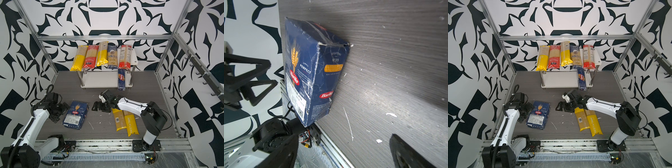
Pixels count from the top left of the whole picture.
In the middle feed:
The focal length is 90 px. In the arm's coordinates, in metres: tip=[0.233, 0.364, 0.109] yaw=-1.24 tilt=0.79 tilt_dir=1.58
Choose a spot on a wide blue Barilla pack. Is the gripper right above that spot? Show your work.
Wide blue Barilla pack: pixel (309, 73)
Where the gripper would land: (384, 107)
Offset right in the image ≈ -0.106 m
Offset up in the image ≈ 0.051 m
Image right, in the arm's axes = (cos(yaw), sin(yaw)) = (cos(-1.24), sin(-1.24)) = (0.325, -0.946)
Image up, in the arm's axes = (-sin(yaw), cos(yaw)) = (0.946, 0.325)
Move = offset right * image right + offset up * image up = -0.106 * (0.325, -0.946) + 0.051 * (0.946, 0.325) = (0.014, 0.117) m
Goal = tip + move = (0.233, 0.364) + (0.014, 0.117) = (0.247, 0.481) m
Distance to move = sqrt(0.014^2 + 0.117^2) = 0.118 m
Lined up (within 0.02 m)? 0.118 >= 0.02, so no
